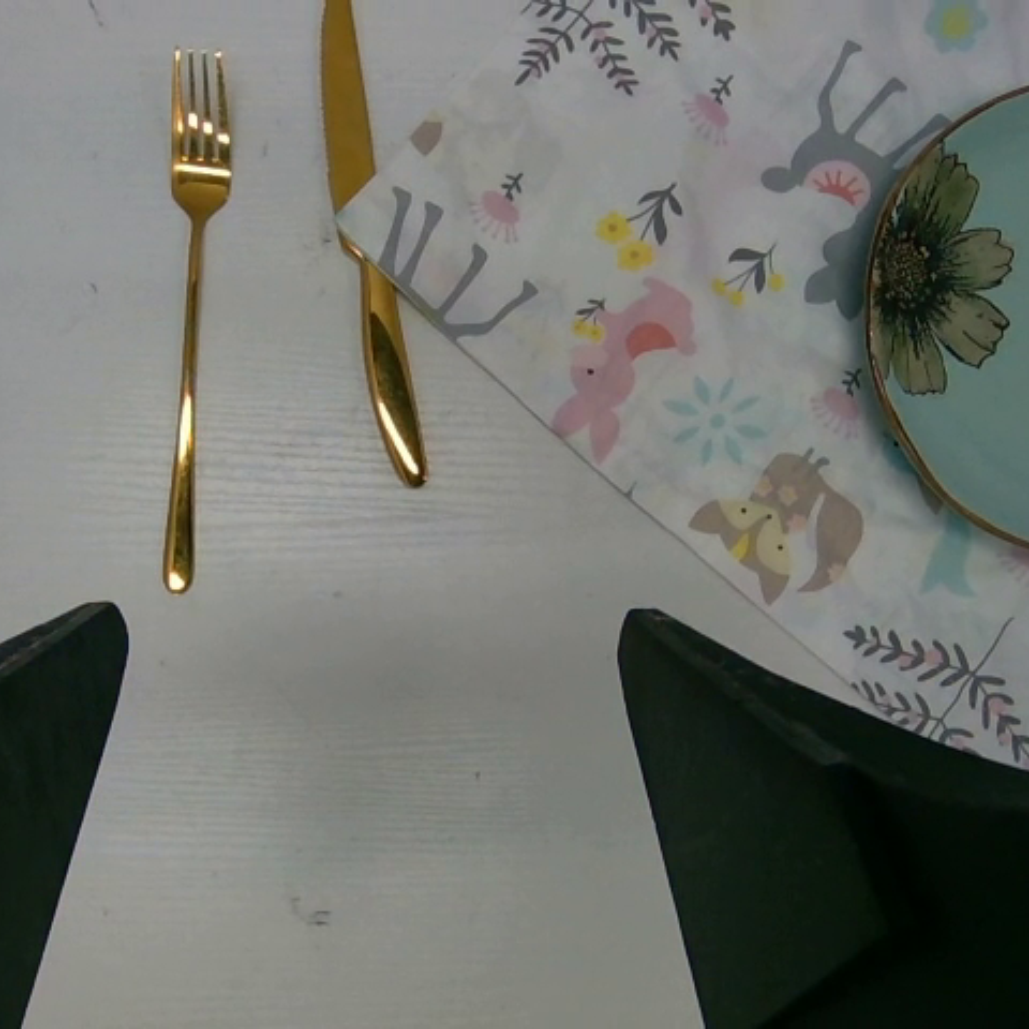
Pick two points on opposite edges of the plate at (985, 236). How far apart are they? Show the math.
True span ≈ 17.0 cm
Opposite edges: (982, 108), (982, 526)
Span in the image = 526 - 108 = 418 px
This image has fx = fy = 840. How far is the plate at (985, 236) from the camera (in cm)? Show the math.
Distance = focal length × true span / span in the image = 840 × 17.0 / 418 = 34.2 cm
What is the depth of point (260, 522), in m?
0.34
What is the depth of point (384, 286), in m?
0.34
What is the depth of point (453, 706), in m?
0.34
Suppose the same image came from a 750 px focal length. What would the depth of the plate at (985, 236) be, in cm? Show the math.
Distance = focal length × true span / span in the image = 750 × 17.0 / 418 = 30.5 cm
